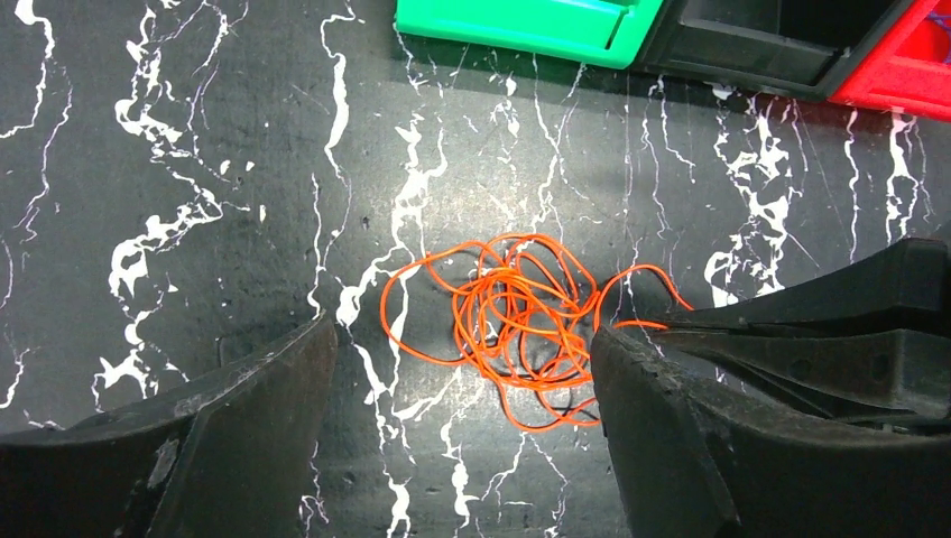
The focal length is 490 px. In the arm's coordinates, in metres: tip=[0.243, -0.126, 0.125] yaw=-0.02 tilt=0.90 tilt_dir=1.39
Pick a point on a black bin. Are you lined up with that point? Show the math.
Black bin: pixel (784, 47)
Spot straight below the gripper: (421, 308)
Gap right in the image ≈ 0.180 m
Gap up in the image ≈ 0.135 m
Image right, in the arm's axes = (cos(yaw), sin(yaw)) = (cos(-0.02), sin(-0.02)) = (1.000, -0.020)
Image up, in the arm's axes = (-sin(yaw), cos(yaw)) = (0.020, 1.000)
Move = gap right × image right + gap up × image up = 0.180 × (1.000, -0.020) + 0.135 × (0.020, 1.000) = (0.183, 0.131) m
Target = tip + move = (0.243, -0.126) + (0.183, 0.131) = (0.426, 0.005) m
Distance to move = √(0.183² + 0.131²) = 0.225 m
Lined up (within 0.02 m)? 0.225 ≥ 0.02, so no
